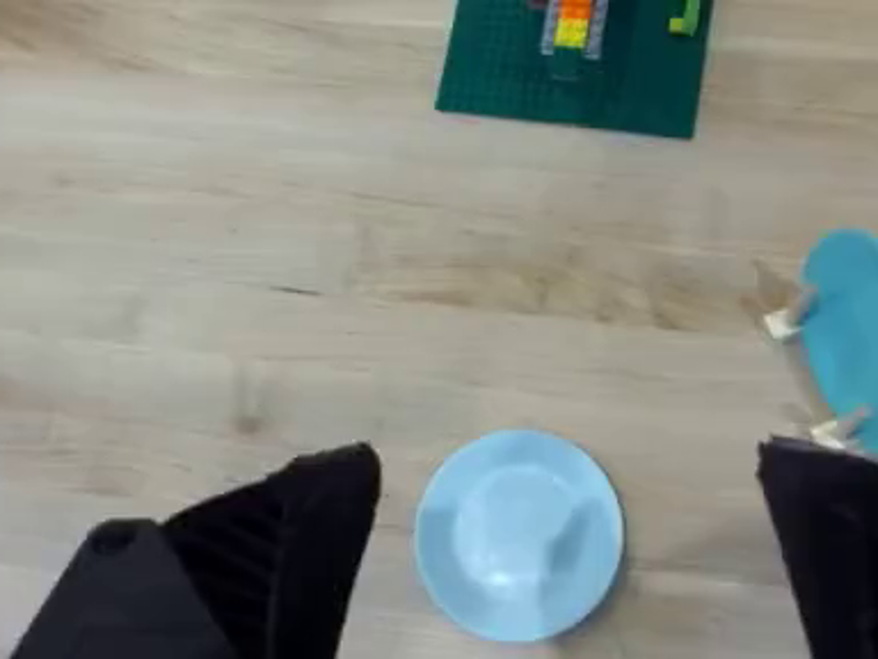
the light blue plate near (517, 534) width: 12 centimetres
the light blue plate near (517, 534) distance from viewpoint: 46 centimetres
